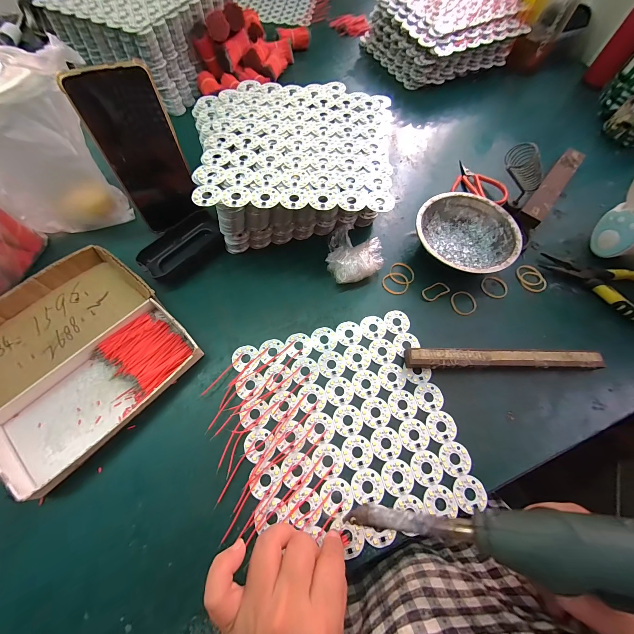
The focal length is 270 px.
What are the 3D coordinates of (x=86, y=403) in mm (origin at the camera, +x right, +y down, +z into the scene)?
(-239, 89, 281)

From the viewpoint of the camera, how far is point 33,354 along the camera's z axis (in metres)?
0.30

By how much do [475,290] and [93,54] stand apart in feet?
2.34

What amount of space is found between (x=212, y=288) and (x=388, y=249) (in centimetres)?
24.1

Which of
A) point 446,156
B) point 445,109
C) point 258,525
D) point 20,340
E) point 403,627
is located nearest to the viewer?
point 403,627

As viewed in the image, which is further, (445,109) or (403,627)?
(445,109)

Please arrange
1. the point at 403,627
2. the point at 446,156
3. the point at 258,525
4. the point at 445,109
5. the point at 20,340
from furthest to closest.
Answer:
1. the point at 445,109
2. the point at 446,156
3. the point at 20,340
4. the point at 258,525
5. the point at 403,627

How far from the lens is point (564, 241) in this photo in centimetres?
38.4

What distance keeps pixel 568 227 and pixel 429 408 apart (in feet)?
1.17

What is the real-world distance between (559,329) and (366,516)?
12.53 inches

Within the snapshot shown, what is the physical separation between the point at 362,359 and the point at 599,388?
26.2cm

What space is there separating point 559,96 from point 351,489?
81.5cm

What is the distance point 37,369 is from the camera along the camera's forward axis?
0.947ft

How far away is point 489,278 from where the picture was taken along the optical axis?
0.36 m

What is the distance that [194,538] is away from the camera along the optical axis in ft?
0.78

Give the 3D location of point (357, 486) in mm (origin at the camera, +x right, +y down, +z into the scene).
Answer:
(39, 162, 259)

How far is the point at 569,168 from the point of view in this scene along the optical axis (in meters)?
0.42

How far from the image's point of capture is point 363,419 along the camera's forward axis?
0.28 metres

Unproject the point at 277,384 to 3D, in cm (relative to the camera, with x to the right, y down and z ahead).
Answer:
(-4.4, 7.4, 29.6)

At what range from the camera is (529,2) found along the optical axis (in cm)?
50.0

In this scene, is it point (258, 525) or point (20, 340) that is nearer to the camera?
point (258, 525)

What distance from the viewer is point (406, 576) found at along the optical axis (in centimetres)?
22.5

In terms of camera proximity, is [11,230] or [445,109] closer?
[11,230]
